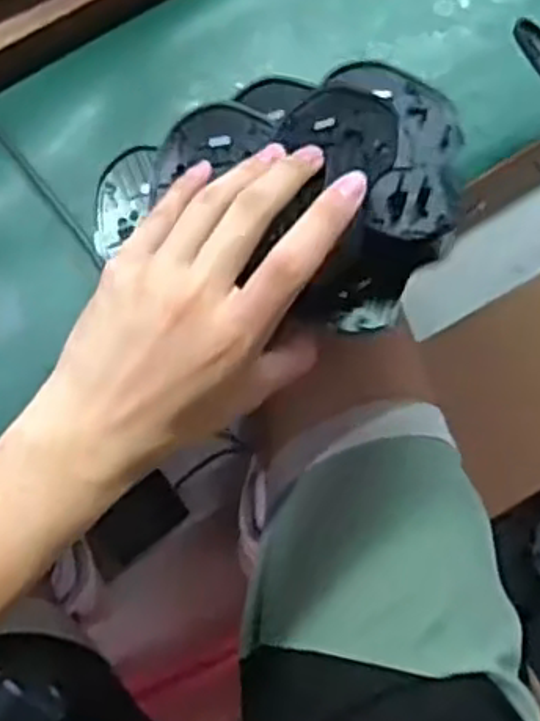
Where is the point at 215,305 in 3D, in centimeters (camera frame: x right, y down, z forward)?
(-2.3, -2.3, 37.2)

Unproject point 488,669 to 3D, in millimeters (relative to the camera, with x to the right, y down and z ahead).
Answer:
(121, 169, 571)

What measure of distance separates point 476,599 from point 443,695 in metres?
0.056

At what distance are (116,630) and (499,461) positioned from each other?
1.678 ft

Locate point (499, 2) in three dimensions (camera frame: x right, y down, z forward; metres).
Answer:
(0.127, -0.197, 0.488)

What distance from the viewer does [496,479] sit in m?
0.904

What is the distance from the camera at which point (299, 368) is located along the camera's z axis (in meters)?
0.436

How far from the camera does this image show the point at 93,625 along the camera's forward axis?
1.134 m

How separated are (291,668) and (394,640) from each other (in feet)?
0.232

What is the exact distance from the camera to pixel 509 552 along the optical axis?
93.0cm

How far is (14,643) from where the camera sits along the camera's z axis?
2.057 feet

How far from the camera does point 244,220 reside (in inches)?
14.91

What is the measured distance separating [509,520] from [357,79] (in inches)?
22.81

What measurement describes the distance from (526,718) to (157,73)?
1.405 ft

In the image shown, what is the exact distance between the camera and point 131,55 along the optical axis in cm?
50.1

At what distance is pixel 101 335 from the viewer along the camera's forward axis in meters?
0.391

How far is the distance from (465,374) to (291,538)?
336mm

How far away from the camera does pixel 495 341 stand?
88.4 centimetres
